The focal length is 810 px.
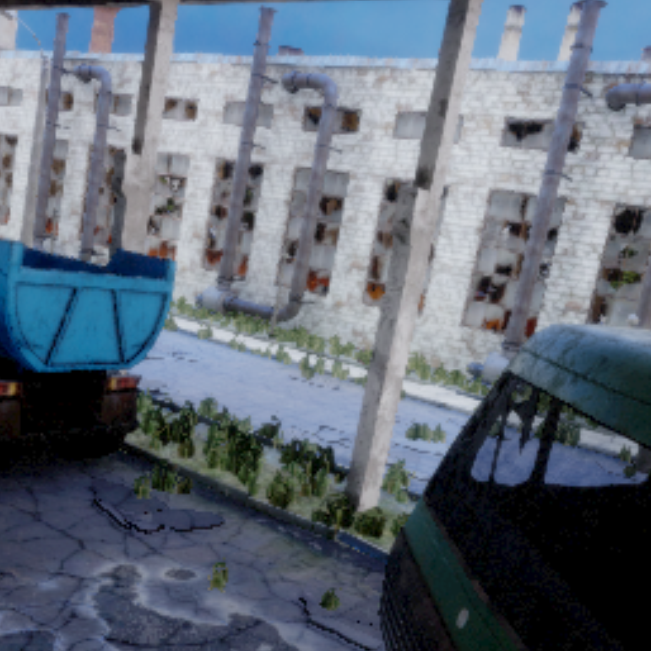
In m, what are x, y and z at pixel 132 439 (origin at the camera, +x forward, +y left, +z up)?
(13.94, 3.41, -2.05)

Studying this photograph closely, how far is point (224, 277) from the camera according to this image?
36.1m

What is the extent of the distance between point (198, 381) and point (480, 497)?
16.0 meters

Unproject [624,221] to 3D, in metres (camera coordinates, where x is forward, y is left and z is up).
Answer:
(45.15, -15.80, 5.27)

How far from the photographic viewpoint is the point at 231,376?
21905 mm

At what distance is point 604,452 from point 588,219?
10.9 metres

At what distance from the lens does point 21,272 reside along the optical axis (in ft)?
31.8

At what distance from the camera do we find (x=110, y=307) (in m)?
11.0

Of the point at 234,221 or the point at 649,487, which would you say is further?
the point at 234,221

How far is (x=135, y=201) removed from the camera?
1531cm

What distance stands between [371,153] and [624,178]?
9.92 metres

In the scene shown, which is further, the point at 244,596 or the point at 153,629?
the point at 244,596

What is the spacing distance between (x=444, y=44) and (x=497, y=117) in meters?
19.7

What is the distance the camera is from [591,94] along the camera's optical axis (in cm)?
2901

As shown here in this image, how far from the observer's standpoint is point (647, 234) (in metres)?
44.6

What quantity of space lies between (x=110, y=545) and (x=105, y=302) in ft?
11.1

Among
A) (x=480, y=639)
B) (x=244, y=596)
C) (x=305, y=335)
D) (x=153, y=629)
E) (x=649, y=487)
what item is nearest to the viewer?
(x=480, y=639)

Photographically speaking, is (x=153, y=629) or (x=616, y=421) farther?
(x=153, y=629)

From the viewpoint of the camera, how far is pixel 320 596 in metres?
8.88

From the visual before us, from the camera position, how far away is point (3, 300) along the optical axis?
966cm

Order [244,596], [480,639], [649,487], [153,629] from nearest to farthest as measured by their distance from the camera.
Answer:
[480,639] < [649,487] < [153,629] < [244,596]

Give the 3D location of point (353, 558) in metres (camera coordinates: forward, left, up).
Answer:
(10.36, -0.34, -3.07)

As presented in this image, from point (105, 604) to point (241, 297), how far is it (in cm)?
2961
